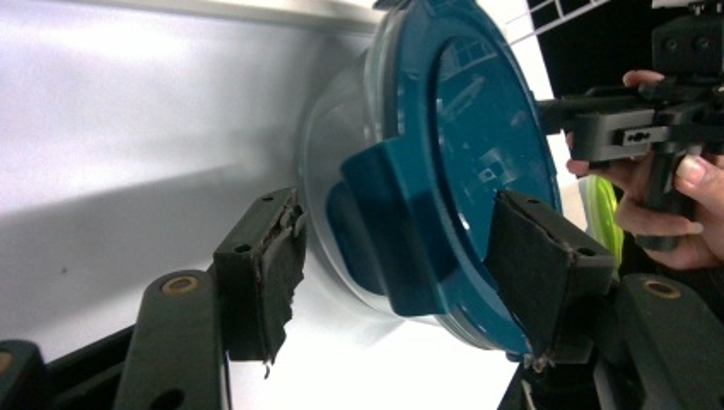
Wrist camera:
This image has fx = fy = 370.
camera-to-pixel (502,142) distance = 17 cm.
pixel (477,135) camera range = 15 cm.
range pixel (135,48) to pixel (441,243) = 11 cm.
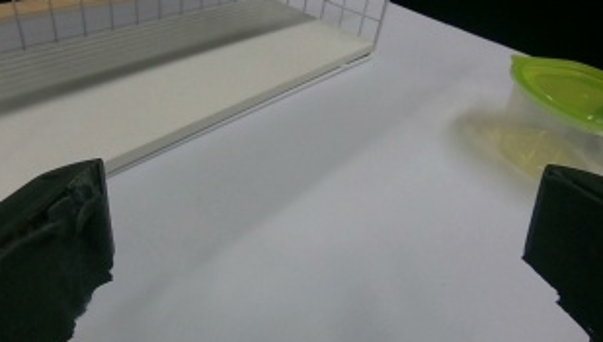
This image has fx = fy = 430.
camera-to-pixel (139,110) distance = 29 cm.
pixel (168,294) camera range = 20 cm.
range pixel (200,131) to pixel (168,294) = 13 cm.
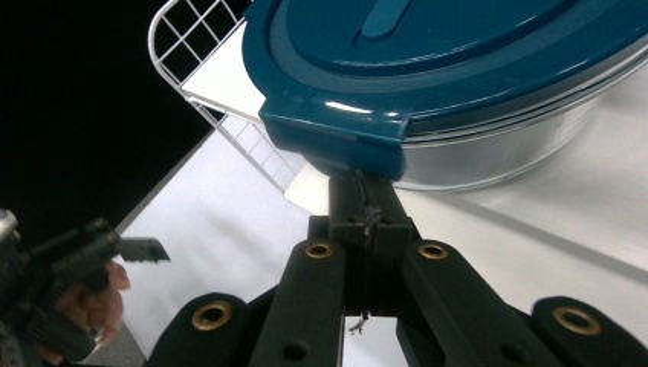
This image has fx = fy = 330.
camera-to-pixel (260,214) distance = 44 cm.
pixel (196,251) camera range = 45 cm.
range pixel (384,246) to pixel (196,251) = 42 cm.
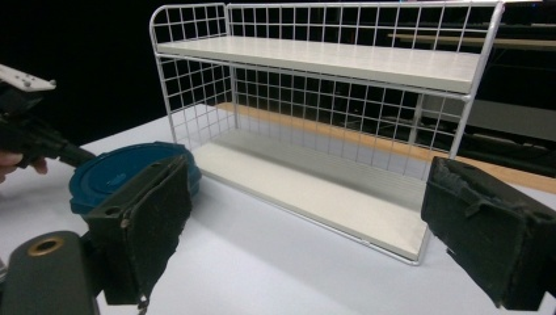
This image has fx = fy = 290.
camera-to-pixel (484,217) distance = 7 cm.
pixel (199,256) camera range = 32 cm.
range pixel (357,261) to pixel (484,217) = 27 cm.
